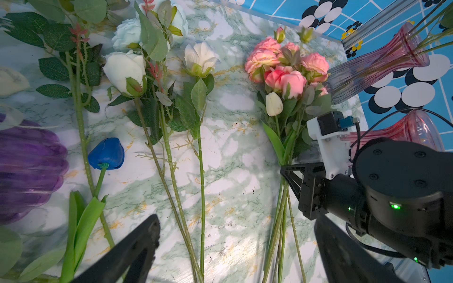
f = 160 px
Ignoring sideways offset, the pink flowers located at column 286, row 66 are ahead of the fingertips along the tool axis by 31.2cm.
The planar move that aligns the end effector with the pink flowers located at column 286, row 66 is 11.6cm right and 5.3cm up.
